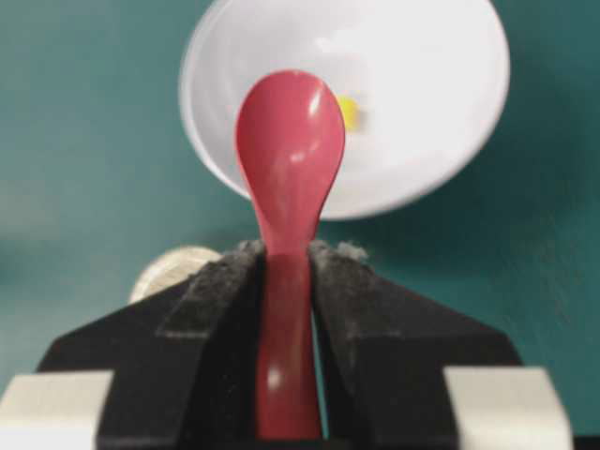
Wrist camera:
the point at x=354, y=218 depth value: 32.6 cm
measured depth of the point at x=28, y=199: 36.9 cm
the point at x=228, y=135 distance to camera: 30.5 cm
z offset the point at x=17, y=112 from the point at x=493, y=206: 7.9 cm
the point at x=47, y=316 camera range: 34.3 cm
